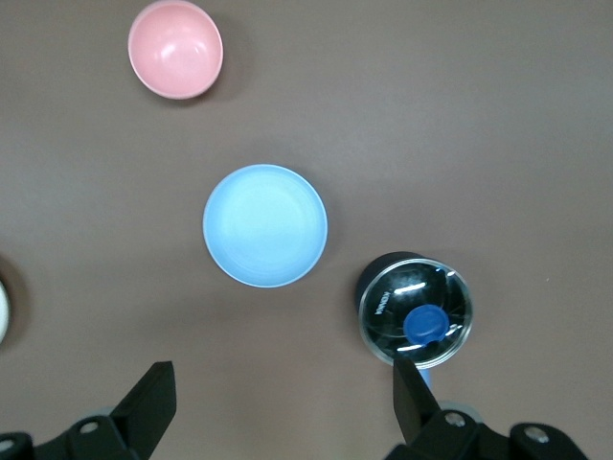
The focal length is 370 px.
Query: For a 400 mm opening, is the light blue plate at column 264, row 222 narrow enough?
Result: yes
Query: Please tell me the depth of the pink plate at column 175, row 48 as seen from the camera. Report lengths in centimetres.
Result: 57.2 cm
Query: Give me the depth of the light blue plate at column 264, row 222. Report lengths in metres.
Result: 0.611 m
